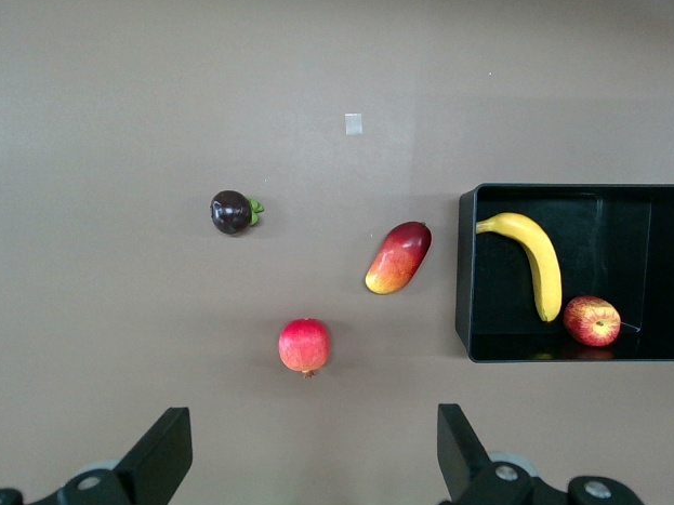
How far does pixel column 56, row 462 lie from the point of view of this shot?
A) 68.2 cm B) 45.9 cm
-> A
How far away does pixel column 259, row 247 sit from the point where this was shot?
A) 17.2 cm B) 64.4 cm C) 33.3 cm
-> B
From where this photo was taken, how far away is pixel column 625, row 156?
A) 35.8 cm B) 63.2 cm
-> B
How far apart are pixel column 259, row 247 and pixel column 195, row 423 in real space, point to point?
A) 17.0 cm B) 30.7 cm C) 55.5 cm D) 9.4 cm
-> B
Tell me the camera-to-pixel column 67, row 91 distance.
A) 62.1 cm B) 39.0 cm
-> A
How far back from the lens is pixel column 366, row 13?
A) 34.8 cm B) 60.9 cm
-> B
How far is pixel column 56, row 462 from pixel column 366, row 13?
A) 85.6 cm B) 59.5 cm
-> A
